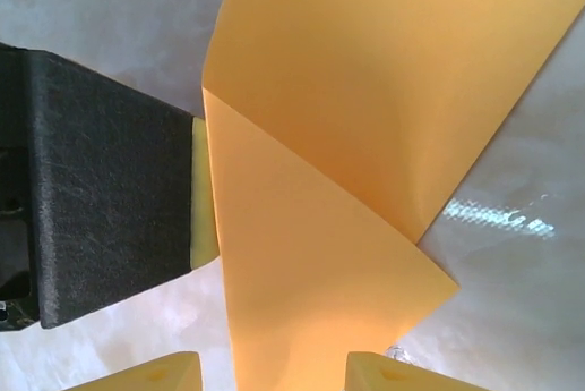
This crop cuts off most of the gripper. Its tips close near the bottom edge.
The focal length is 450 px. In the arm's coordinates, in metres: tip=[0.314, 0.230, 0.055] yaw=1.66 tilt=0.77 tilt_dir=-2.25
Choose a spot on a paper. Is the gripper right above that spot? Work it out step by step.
Paper: pixel (378, 49)
Going straight down, the gripper lands at: (354, 335)
Gap right in the picture ≈ 0.008 m
Gap up in the picture ≈ 0.082 m
Picture right, in the arm's axes = (cos(yaw), sin(yaw)) = (cos(1.66), sin(1.66)) = (-0.089, 0.996)
Picture up, in the arm's axes = (-sin(yaw), cos(yaw)) = (-0.996, -0.089)
Move = gap right × picture right + gap up × picture up = 0.008 × (-0.089, 0.996) + 0.082 × (-0.996, -0.089) = (-0.082, 0.001) m
Goal = tip + move = (0.314, 0.230) + (-0.082, 0.001) = (0.232, 0.231) m
Distance to move = √((-0.082)² + 0.001²) = 0.082 m
Lined up (within 0.02 m)? 0.082 ≥ 0.02, so no
